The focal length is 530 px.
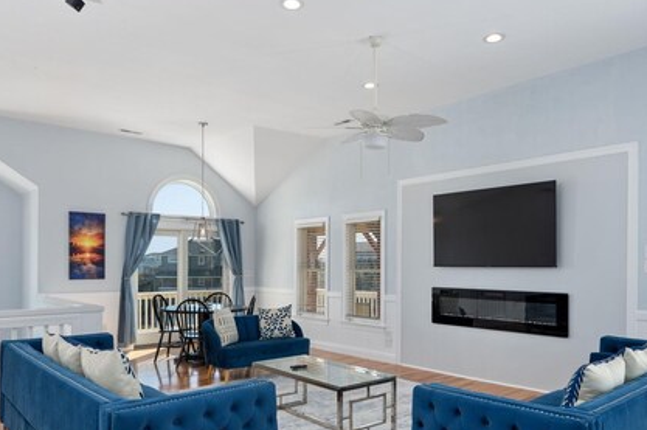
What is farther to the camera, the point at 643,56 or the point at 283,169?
the point at 283,169

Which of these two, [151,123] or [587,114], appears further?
[151,123]

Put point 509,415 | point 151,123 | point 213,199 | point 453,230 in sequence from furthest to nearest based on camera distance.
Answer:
1. point 213,199
2. point 151,123
3. point 453,230
4. point 509,415

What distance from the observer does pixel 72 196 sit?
764 cm

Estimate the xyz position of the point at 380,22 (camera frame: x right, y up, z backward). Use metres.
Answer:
(0.44, 1.47, -4.21)

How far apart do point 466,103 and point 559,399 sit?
398 centimetres

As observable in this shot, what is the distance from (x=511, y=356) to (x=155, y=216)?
5.63 meters

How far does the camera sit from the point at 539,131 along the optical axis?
5.52 m

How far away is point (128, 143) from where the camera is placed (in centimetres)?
823

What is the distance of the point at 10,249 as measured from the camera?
760 centimetres

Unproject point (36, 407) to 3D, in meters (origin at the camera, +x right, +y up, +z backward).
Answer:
(-1.60, -1.08, -2.89)

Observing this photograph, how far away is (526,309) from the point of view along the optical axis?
17.8 ft

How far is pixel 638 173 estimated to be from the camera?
475 centimetres

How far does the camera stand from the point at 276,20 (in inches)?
165

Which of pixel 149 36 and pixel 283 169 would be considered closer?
pixel 149 36

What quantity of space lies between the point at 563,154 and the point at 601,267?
46.4 inches

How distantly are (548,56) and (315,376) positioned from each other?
3528 mm

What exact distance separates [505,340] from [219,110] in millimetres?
4339

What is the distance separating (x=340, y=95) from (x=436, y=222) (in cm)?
185

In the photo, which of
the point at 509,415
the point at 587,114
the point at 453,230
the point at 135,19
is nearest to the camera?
the point at 509,415

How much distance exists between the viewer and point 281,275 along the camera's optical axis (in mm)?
8894

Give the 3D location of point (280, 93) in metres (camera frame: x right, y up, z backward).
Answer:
(-0.48, 1.32, -6.01)

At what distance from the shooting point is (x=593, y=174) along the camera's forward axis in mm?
5066
